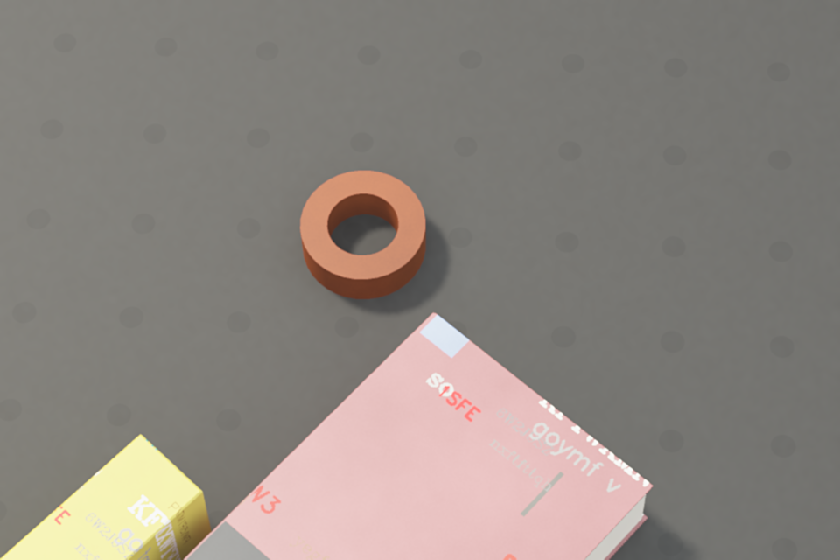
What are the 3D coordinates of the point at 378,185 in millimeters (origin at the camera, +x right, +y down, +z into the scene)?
(-19, -43, 1120)

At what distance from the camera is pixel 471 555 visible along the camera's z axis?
101.8 centimetres

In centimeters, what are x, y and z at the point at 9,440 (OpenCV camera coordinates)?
(-17.9, 7.0, 108.4)

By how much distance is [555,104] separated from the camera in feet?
3.811

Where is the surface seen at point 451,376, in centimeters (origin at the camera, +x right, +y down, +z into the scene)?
(1.4, 4.1, 105.7)

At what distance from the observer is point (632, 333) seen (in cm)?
110.4

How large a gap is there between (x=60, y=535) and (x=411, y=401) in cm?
15.7

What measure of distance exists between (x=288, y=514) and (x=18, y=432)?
0.449 ft

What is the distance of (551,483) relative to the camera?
1.033 m

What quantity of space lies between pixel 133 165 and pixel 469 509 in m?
0.245

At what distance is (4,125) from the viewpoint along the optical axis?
3.807 feet

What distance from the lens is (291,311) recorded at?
3.647ft

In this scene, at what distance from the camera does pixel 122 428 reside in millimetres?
1086

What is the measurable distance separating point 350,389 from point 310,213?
83 millimetres

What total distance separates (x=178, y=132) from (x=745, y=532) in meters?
0.321

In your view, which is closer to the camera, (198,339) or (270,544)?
(270,544)

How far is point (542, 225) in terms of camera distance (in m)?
1.131

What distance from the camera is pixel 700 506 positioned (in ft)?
3.491

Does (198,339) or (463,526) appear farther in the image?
(198,339)

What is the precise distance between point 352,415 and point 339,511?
1.74 inches
